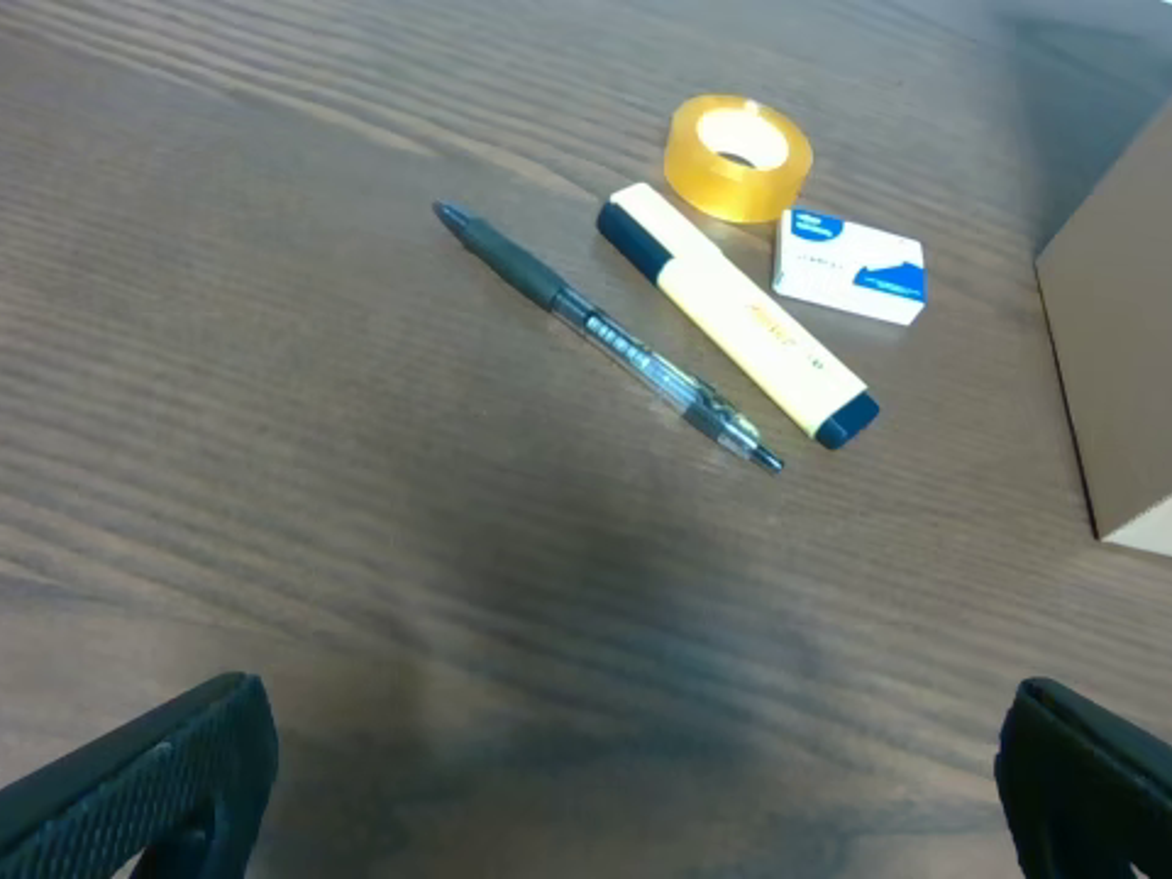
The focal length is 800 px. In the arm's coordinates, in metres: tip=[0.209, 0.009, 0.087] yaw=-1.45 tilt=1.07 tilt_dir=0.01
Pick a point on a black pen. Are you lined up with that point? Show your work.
Black pen: pixel (531, 277)
Going straight down, the gripper lands at: (532, 840)
Offset right in the image ≈ -0.015 m
Offset up in the image ≈ 0.161 m
Image right, in the arm's axes = (cos(yaw), sin(yaw)) = (cos(-1.45), sin(-1.45)) = (0.121, -0.993)
Image up, in the arm's axes = (-sin(yaw), cos(yaw)) = (0.993, 0.121)
Move = offset right · image right + offset up · image up = -0.015 · (0.121, -0.993) + 0.161 · (0.993, 0.121) = (0.158, 0.034) m
Target = tip + move = (0.209, 0.009) + (0.158, 0.034) = (0.367, 0.043) m
Distance to move = √(0.158² + 0.034²) = 0.162 m
Lined up (within 0.02 m)? 0.162 ≥ 0.02, so no
